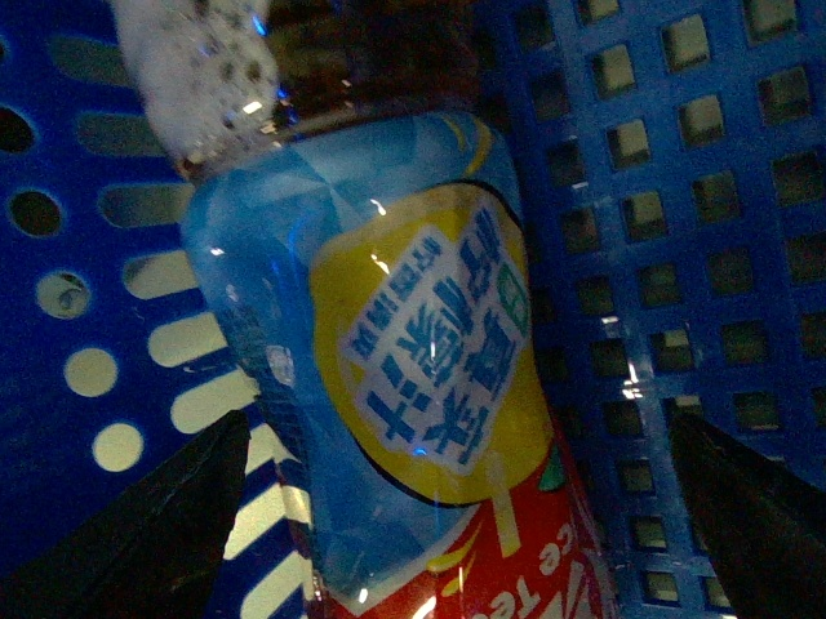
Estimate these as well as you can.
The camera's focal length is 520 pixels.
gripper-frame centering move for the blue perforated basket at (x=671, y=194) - right by 1.9 inches; up by 1.5 inches
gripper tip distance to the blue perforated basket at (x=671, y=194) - 2.7 inches
